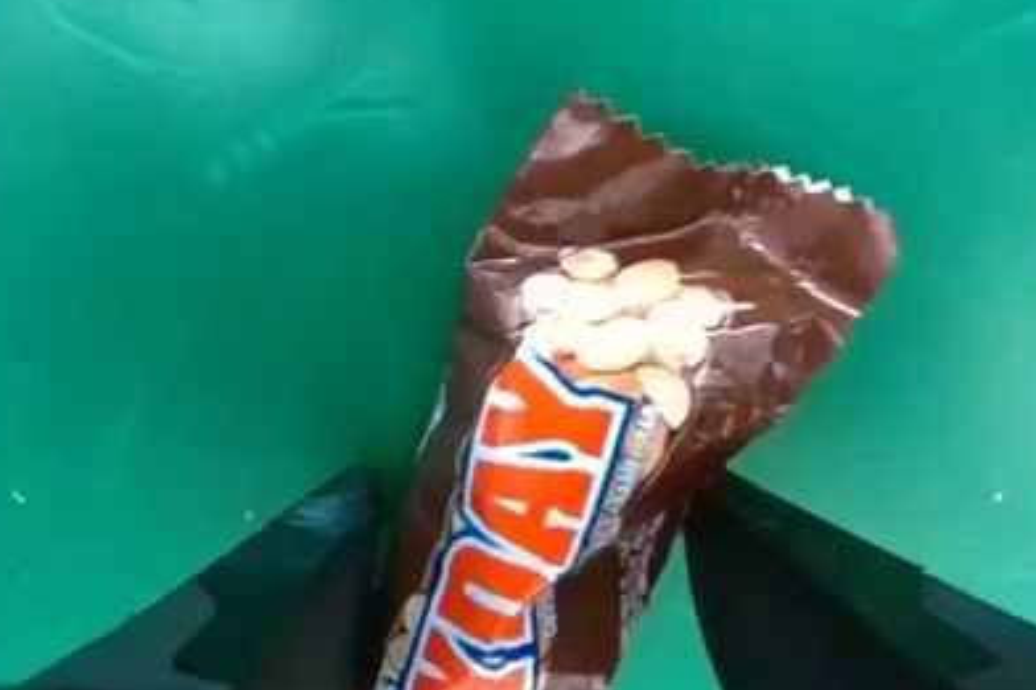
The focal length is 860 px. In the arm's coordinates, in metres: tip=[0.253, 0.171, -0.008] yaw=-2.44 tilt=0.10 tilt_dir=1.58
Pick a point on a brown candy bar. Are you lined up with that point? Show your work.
Brown candy bar: pixel (593, 469)
Where the gripper would land: (552, 516)
Offset right in the picture ≈ 0.002 m
Offset up in the picture ≈ 0.021 m
Picture right, in the arm's axes = (cos(yaw), sin(yaw)) = (cos(-2.44), sin(-2.44)) = (-0.764, -0.645)
Picture up, in the arm's axes = (-sin(yaw), cos(yaw)) = (0.645, -0.764)
Move = offset right × picture right + offset up × picture up = 0.002 × (-0.764, -0.645) + 0.021 × (0.645, -0.764) = (0.012, -0.017) m
Goal = tip + move = (0.253, 0.171) + (0.012, -0.017) = (0.265, 0.154) m
Distance to move = √(0.012² + (-0.017)²) = 0.021 m
Lined up (within 0.02 m)? 0.021 ≥ 0.02, so no
